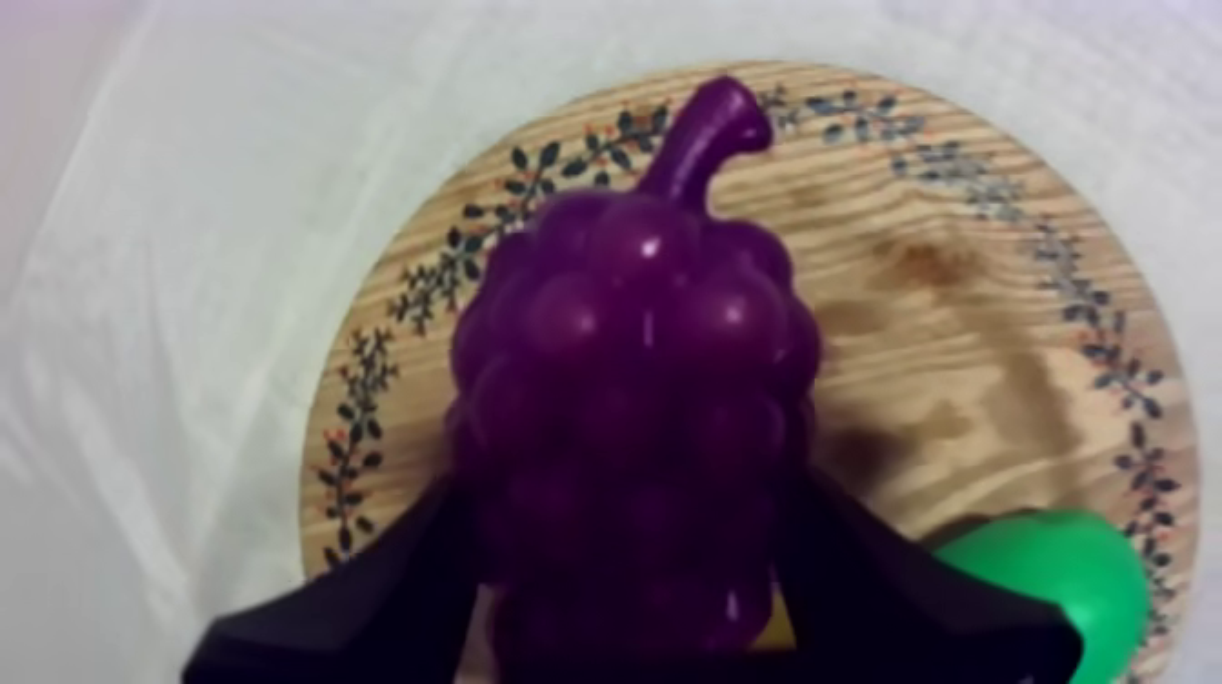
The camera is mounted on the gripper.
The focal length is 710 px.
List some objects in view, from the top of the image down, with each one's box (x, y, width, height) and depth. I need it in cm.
round wooden board: [302, 62, 896, 618], 20.6 cm
green plastic object: [935, 509, 216, 175], 14.8 cm

